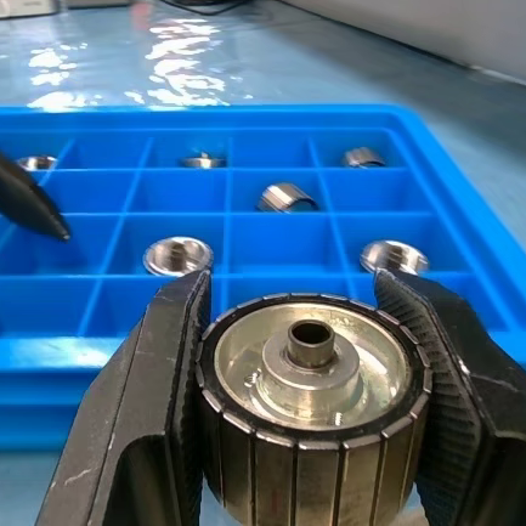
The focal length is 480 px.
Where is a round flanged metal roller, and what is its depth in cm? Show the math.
Position in the image: (314, 383)
Edge pixels: (201, 409), (425, 409)
Size in pixels = 425 - 201 = 224 px
True size: about 3.1 cm
Depth = focal length * true size / size in pixels = 480 * 3.1 / 224 = 6.6 cm
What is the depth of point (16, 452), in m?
0.176
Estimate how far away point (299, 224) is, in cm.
24.8
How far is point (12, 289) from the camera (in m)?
0.209
